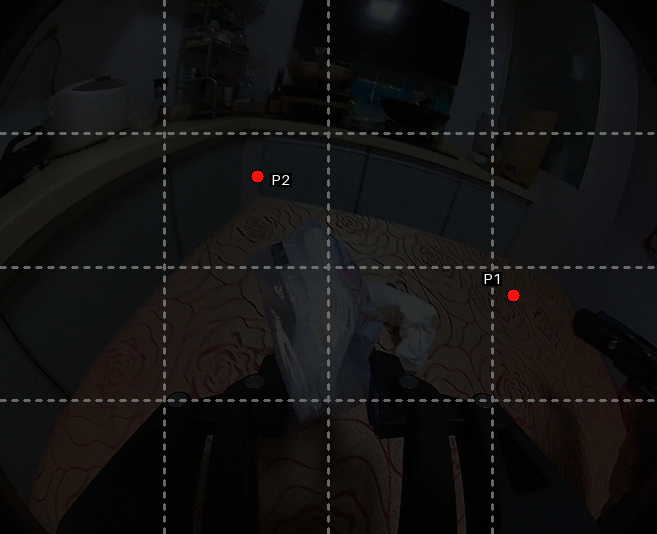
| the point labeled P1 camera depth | 31.3cm |
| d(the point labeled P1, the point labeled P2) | 87.0cm |
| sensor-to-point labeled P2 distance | 86.5cm |
